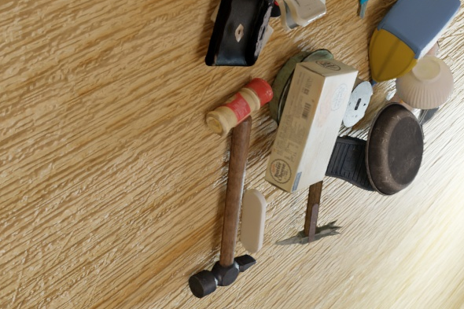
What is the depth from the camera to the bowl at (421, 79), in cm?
143.4
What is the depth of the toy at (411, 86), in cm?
153.0
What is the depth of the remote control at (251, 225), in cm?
124.3
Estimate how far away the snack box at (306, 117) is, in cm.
116.2
